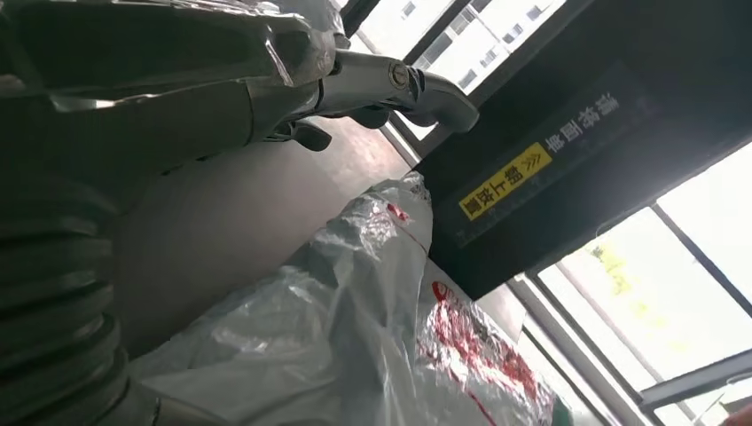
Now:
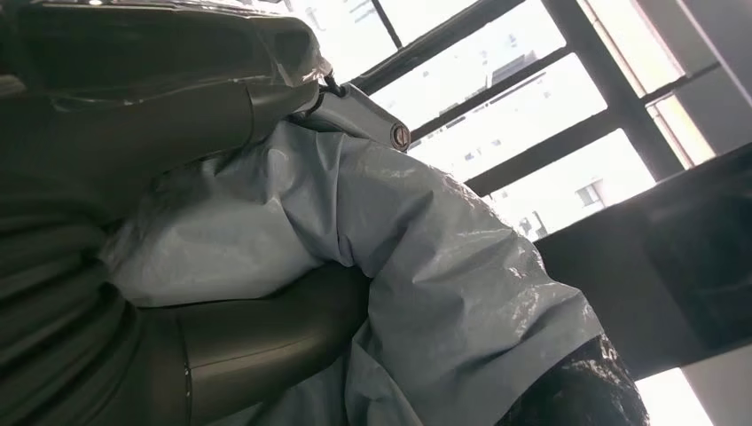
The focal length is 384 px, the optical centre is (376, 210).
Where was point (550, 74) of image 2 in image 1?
out of view
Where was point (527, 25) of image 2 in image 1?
out of view
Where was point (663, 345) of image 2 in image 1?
out of view
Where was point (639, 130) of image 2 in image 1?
out of view
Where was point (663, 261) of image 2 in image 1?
out of view
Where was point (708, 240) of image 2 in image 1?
out of view
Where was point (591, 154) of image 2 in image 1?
out of view
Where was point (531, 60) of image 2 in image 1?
out of view
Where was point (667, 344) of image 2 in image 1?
out of view
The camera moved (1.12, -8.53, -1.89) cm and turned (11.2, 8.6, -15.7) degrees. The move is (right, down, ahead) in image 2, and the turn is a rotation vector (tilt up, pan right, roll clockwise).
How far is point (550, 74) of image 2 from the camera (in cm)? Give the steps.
Same point in image 1: out of view, so can't triangulate
Depth by eye ≈ 276.7 cm
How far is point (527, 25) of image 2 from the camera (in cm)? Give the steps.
Same point in image 1: out of view, so can't triangulate
Depth by eye ≈ 276.6 cm
